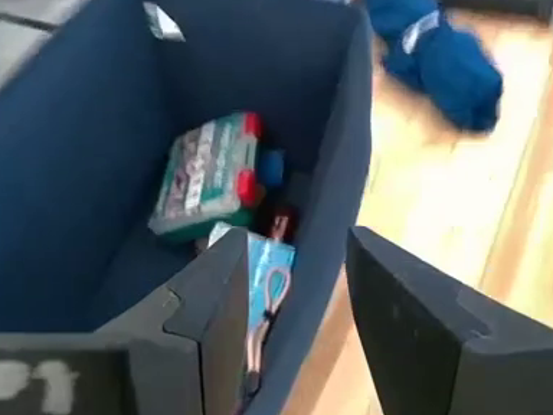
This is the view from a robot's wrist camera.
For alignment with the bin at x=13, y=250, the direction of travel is left.
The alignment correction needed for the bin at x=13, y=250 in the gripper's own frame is 24 cm to the left and 16 cm down.
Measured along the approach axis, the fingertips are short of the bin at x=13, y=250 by 28 cm.
